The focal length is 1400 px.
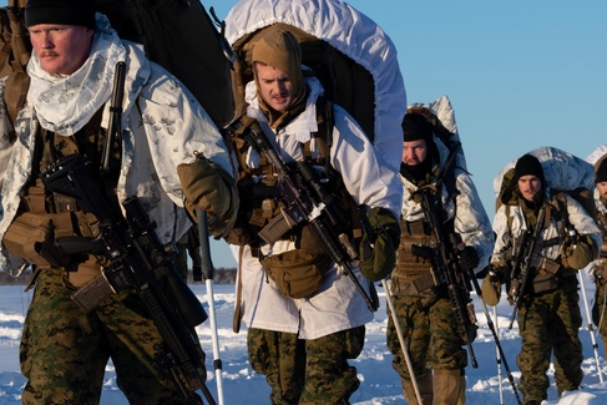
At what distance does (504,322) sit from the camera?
21.9 meters

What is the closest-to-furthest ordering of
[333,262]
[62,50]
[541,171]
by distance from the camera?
[62,50]
[333,262]
[541,171]

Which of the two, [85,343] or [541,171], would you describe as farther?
[541,171]

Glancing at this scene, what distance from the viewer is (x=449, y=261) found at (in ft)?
28.8

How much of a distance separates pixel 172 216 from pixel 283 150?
1.47 metres

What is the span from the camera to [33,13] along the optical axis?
16.2ft

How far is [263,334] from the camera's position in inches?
270

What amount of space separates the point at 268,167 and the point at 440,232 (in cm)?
245

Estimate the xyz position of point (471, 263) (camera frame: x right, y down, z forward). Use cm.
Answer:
(108, 39, 894)

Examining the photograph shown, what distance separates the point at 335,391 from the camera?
6527mm

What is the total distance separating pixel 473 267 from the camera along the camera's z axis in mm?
8951

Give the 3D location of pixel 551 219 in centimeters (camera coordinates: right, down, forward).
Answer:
(205, 14, 1158)

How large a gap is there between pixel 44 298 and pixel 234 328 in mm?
1646

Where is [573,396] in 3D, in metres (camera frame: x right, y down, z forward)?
(1.51, 1.08, 7.74)

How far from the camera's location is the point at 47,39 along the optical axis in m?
5.00

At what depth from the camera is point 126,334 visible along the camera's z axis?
207 inches

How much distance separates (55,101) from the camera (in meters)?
5.03

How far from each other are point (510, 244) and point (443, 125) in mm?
2719

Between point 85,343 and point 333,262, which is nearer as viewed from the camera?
point 85,343

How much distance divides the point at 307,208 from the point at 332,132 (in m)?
0.43

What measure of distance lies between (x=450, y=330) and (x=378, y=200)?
2273 millimetres

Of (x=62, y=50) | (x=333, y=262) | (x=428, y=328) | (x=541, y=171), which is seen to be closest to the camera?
(x=62, y=50)

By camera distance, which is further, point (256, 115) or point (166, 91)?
point (256, 115)
